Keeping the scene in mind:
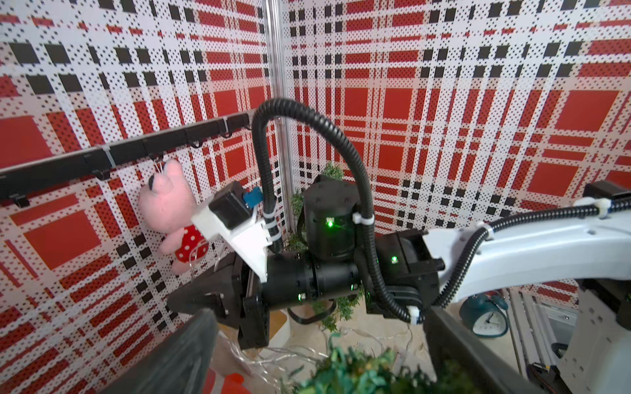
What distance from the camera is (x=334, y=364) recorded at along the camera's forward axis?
0.089 meters

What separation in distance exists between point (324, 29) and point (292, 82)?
16.6 centimetres

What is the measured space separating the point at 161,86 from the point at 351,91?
17.73 inches

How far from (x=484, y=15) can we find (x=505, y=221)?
452 mm

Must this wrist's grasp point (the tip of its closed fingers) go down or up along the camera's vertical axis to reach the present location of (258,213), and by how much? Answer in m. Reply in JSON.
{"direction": "up", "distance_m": 0.032}

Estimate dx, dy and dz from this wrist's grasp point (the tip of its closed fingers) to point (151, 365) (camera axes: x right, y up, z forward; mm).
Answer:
(-51, 2, -28)

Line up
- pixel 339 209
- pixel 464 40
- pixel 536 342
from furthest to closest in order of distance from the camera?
1. pixel 536 342
2. pixel 464 40
3. pixel 339 209

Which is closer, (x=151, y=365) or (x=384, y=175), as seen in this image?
(x=151, y=365)

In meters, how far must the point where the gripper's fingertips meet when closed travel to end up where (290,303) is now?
0.153

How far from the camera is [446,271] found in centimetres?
21.6

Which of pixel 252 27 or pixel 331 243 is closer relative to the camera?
pixel 331 243

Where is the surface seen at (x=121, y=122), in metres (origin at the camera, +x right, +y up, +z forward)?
(-0.341, 0.117, 0.382)

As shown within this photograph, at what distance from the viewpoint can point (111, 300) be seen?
17.20 inches

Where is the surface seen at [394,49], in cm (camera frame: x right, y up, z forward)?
(18.5, 33.4, 54.2)

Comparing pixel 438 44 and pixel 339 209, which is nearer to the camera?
pixel 339 209

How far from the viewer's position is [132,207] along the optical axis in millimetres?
431

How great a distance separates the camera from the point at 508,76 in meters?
0.470

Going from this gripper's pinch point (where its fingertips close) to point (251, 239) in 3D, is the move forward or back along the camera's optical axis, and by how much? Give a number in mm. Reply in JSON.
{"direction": "forward", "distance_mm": 124}

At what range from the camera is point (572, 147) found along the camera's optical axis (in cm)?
47.1

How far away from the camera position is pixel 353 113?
0.651 m

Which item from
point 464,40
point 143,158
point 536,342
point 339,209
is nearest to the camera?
point 339,209

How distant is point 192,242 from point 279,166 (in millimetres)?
426

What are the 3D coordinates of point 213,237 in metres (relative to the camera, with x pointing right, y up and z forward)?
(-0.097, -0.036, 0.203)

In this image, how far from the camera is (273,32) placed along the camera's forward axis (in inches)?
24.90

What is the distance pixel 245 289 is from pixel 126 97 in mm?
386

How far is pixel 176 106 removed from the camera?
456 mm

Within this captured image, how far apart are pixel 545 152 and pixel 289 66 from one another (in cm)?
68.5
